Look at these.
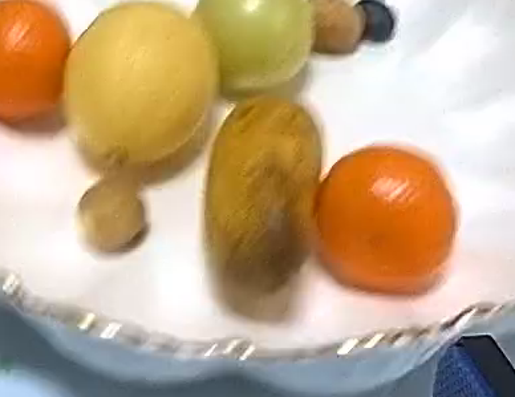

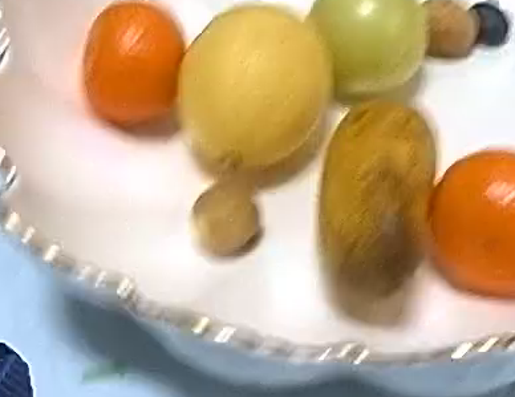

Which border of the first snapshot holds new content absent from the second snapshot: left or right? right
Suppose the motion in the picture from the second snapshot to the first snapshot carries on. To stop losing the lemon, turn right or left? left
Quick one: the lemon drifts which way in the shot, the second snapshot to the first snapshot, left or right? left
